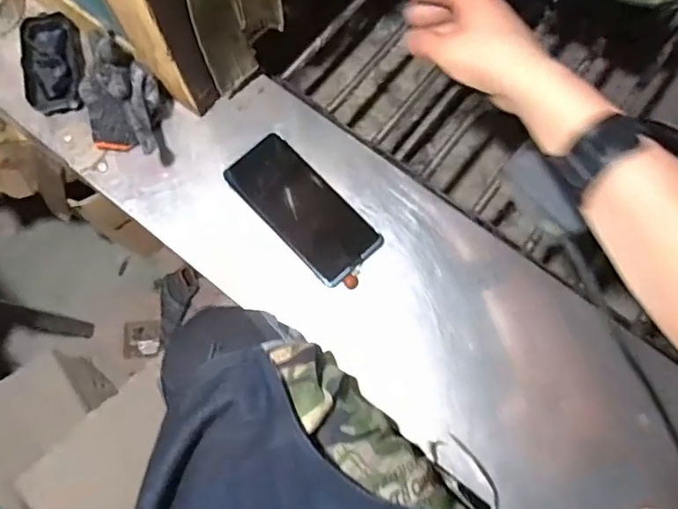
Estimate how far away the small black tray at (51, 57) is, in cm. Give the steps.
Edge pixels: (46, 13), (59, 113)
Actual span across the line of sight ≈ 10.7 cm
Span in pixels = √((59 − 46)² + (113 − 13)²) = 101 px
Focal length ≈ 550 px
Depth = focal length × actual span / span in pixels = 550 × 10.7 / 101 = 58.3 cm
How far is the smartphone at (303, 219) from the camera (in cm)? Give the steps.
Edge pixels: (246, 151), (357, 266)
Actual span across the line of sight ≈ 15.7 cm
Span in pixels = √((357 − 246)² + (266 − 151)²) = 160 px
Depth = focal length × actual span / span in pixels = 550 × 15.7 / 160 = 54.0 cm
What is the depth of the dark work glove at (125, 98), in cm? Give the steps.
Edge pixels: (112, 31), (112, 150)
Actual span across the line of sight ≈ 11.7 cm
Span in pixels = 150 − 31 = 119 px
Depth = focal length × actual span / span in pixels = 550 × 11.7 / 119 = 54.1 cm
